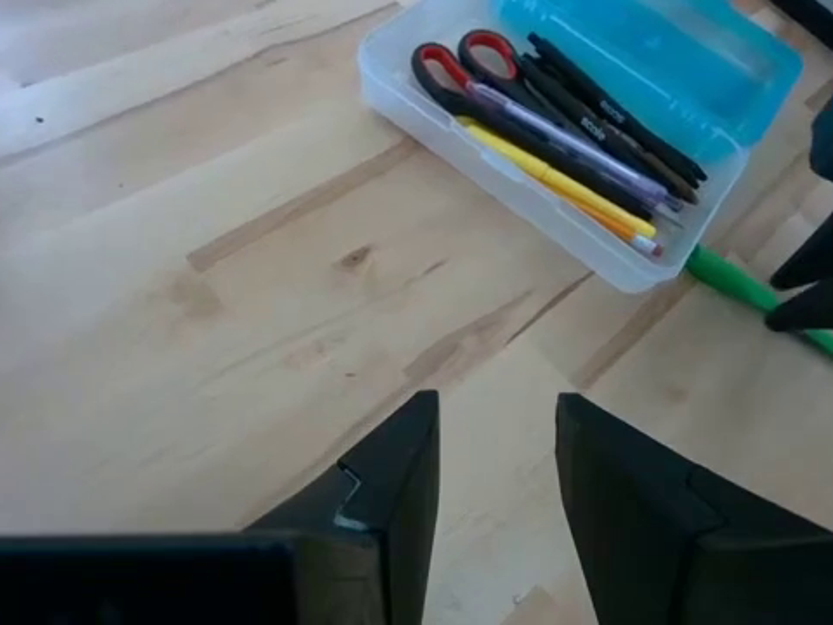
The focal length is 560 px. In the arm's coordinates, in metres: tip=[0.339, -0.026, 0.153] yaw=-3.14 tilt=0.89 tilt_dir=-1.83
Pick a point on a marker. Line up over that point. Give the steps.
Marker: at (738, 282)
Going straight down, the gripper lands at: (364, 527)
Offset right in the image ≈ 0.215 m
Offset up in the image ≈ 0.149 m
Image right, in the arm's axes = (cos(yaw), sin(yaw)) = (cos(-3.14), sin(-3.14)) = (-1.000, -0.002)
Image up, in the arm's axes = (-sin(yaw), cos(yaw)) = (0.002, -1.000)
Move = offset right × image right + offset up × image up = 0.215 × (-1.000, -0.002) + 0.149 × (0.002, -1.000) = (-0.215, -0.149) m
New position = tip + move = (0.339, -0.026) + (-0.215, -0.149) = (0.124, -0.175) m
Distance to move = √((-0.215)² + (-0.149)²) = 0.262 m
Lined up before moving (within 0.02 m)? 0.262 ≥ 0.02, so no
